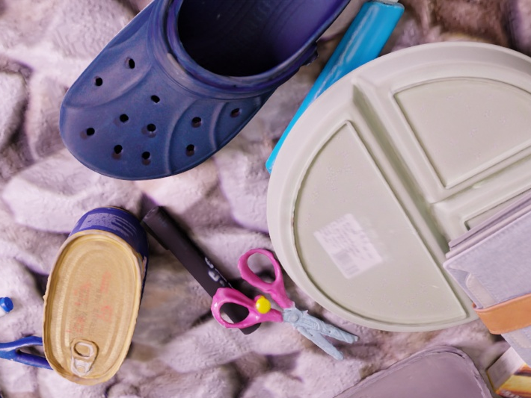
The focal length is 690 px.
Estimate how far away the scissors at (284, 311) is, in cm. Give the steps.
Edges: (241, 255), (352, 343)
Physical size across the view ≈ 11.5 cm
Apparent size = √((352 - 241)² + (343 - 255)²) = 142 px
Depth = focal length × physical size / apparent size = 690 × 11.5 / 142 = 55.9 cm
